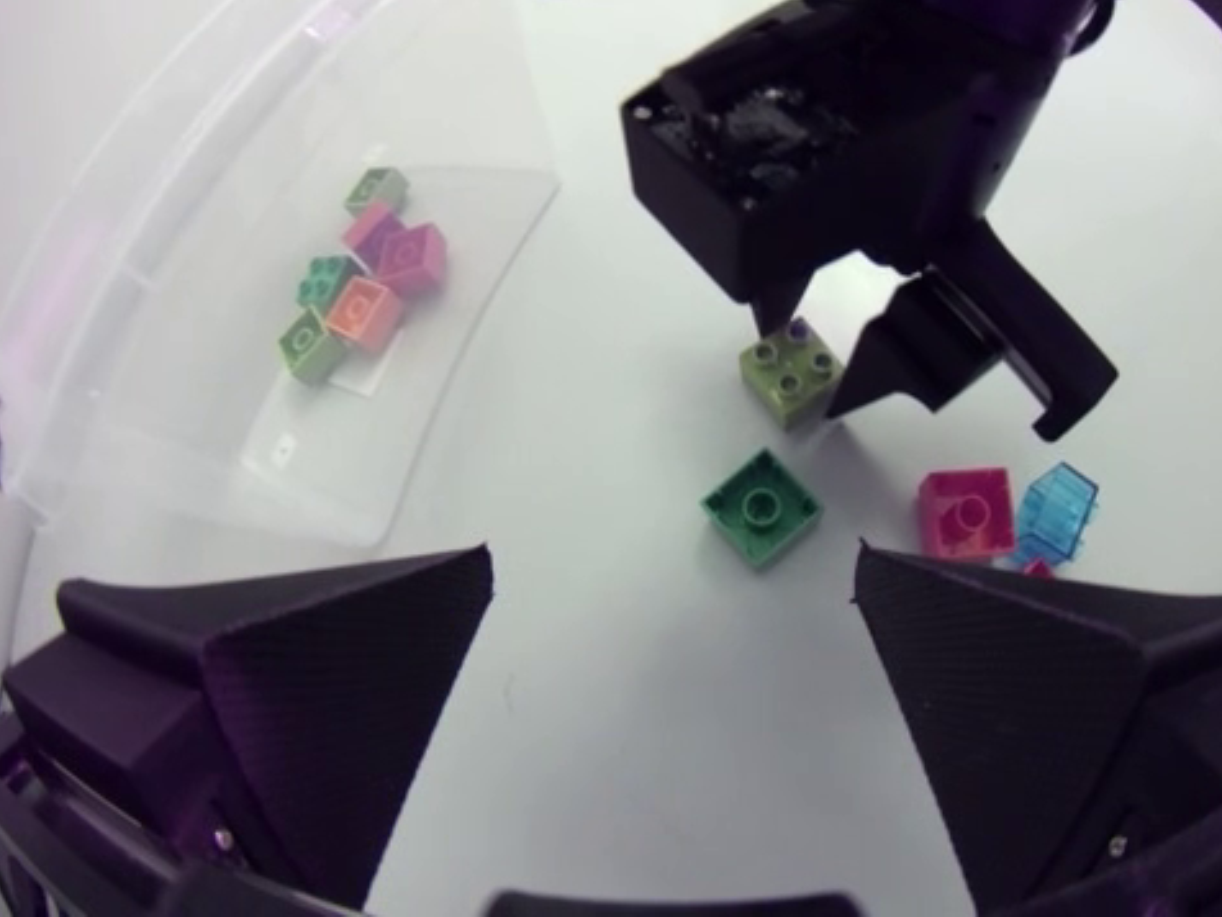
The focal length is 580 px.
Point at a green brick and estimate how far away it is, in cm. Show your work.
Location: (761, 507)
Edge pixels: (727, 540), (797, 480)
Span in pixels = √((797 - 727)² + (540 - 480)²) = 92 px
Physical span ≈ 3.3 cm
Distance from the camera = focal length × physical span / span in pixels = 580 × 3.3 / 92 = 20.8 cm
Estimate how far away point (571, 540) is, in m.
0.23
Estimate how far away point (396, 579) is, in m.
0.07
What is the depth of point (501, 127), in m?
0.24
